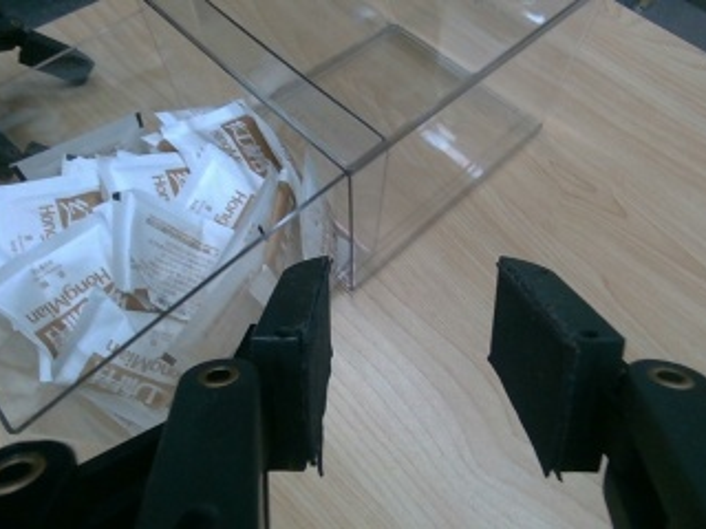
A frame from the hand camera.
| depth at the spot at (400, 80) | 0.357 meters |
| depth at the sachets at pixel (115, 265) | 0.196 meters |
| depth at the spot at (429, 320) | 0.270 meters |
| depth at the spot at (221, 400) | 0.064 meters |
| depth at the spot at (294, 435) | 0.076 meters |
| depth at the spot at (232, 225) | 0.236 meters |
